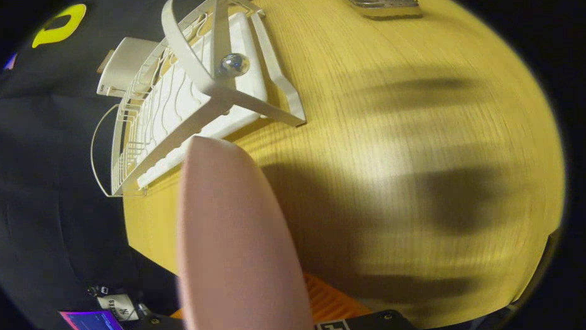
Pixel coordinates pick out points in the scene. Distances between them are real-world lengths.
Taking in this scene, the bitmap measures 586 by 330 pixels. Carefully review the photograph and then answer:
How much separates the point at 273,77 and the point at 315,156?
91mm

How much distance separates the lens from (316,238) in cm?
14.5

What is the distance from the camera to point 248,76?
18.4 cm

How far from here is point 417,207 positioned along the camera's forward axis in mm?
111

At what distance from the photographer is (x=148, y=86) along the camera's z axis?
0.41 metres

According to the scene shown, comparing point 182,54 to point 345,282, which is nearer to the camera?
point 182,54

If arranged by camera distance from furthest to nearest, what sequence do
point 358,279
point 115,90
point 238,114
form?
point 115,90
point 238,114
point 358,279

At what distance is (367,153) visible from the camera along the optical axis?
13.5 cm

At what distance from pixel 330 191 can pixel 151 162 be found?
6.50 inches

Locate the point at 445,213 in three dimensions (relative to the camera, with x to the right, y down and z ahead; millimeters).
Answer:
(96, 29, 99)

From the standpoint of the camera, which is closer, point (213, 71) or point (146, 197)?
point (213, 71)

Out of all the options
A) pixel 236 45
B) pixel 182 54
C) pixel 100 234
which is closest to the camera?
pixel 182 54

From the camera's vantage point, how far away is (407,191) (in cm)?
11.6

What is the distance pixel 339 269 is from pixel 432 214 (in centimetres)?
8.1

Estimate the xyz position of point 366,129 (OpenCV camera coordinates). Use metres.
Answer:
(0.052, -0.030, 0.137)

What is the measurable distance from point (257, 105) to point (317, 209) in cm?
9.3

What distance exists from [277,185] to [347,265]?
0.304 feet

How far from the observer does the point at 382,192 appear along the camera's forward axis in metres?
0.12

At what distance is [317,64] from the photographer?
16.3 cm

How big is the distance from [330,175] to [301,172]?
0.082ft

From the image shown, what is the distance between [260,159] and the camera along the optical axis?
0.612 ft

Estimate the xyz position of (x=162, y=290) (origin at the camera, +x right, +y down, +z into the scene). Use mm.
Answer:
(-631, 690, 667)

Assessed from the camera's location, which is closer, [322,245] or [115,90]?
[322,245]
